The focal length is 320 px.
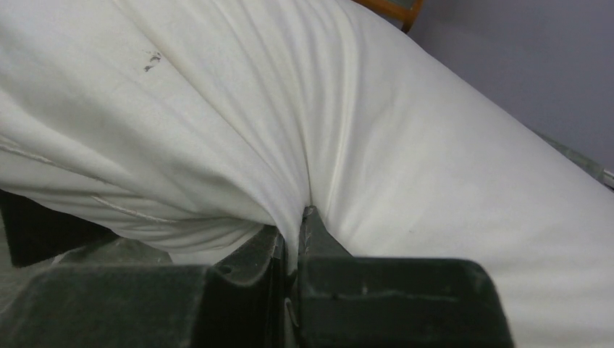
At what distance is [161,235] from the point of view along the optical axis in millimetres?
155

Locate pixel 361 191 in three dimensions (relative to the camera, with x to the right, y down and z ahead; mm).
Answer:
(23, 9, 149)

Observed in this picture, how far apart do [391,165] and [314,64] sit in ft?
0.21

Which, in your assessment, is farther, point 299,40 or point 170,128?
point 299,40

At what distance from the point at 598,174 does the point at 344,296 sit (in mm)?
734

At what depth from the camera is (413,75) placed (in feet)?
0.61

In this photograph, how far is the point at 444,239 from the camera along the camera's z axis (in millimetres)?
149

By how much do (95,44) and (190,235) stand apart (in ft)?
0.30

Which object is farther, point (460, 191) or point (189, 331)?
point (460, 191)

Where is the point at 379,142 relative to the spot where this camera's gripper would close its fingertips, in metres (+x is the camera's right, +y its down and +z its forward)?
(0.040, -0.034, 0.011)

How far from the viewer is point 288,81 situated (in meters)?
0.15

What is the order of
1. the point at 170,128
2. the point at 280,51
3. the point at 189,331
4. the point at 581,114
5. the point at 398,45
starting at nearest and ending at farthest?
the point at 189,331 → the point at 170,128 → the point at 280,51 → the point at 398,45 → the point at 581,114

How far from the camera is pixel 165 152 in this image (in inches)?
4.73

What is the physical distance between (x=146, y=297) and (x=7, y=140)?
151 millimetres

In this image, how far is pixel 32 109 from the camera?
12.6 cm

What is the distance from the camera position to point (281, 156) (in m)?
0.13

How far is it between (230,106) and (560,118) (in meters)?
0.64

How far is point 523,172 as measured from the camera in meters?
0.17

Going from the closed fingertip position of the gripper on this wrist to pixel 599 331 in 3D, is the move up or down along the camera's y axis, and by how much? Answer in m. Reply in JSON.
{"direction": "down", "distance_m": 0.054}

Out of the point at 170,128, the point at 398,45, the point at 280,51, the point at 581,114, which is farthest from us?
the point at 581,114

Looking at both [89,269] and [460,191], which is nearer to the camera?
[89,269]

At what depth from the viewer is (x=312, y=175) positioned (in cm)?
14.1

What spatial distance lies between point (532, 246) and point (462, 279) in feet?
0.51

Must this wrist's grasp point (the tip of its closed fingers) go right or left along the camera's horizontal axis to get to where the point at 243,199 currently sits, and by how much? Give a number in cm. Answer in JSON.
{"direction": "left", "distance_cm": 2.0}

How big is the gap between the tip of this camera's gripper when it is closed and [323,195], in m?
0.02

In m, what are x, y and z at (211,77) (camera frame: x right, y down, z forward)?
(-0.043, -0.040, 0.132)

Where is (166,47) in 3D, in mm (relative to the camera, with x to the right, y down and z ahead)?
(-63, -54, 134)
